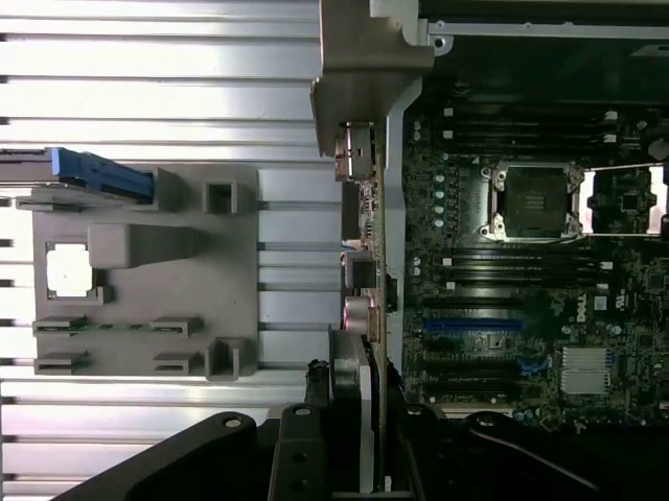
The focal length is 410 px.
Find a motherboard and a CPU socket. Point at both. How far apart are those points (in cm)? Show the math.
Motherboard: at (537, 292), depth ≈ 38.7 cm
CPU socket: at (533, 206), depth ≈ 38.2 cm
Difference across the image ≈ 8.2 cm
Depth difference = 38.7 − 38.2 = 0.5 cm
Distance = √(difference across the image² + depth difference²) = √(8.2² + 0.5²) = 8.2 cm
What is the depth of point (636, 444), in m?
0.376
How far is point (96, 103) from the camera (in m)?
0.400
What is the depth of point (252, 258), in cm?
40.1
